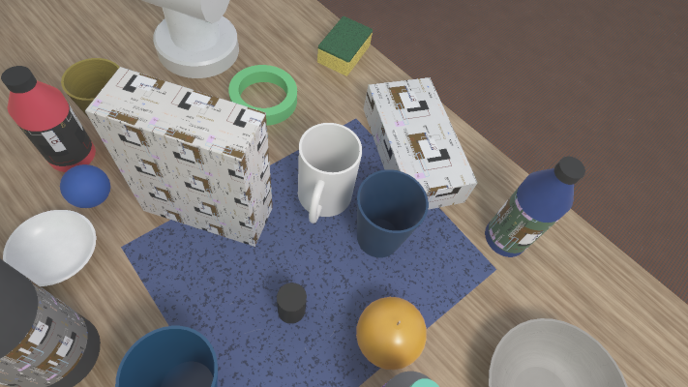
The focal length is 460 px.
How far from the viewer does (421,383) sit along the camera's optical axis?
400mm

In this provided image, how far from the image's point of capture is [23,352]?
0.413m

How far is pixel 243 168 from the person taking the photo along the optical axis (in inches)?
18.34

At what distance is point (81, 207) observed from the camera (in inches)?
24.06

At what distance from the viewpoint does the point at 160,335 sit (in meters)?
0.473

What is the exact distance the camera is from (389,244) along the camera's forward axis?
580 mm

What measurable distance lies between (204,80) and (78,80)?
0.580ft

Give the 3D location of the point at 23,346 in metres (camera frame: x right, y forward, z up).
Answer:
(-0.273, 0.408, -0.131)

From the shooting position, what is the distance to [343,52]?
2.543 ft

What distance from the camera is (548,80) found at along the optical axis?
1804mm

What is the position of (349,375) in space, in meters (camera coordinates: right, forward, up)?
(0.008, 0.558, -0.220)

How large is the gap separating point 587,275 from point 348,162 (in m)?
0.382

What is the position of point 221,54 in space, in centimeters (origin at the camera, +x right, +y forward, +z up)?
(-19.5, 74.9, 22.1)

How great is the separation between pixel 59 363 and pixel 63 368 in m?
0.015

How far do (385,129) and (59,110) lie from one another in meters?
0.417

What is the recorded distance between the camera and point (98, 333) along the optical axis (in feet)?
1.824

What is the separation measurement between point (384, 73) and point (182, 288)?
1.590 ft
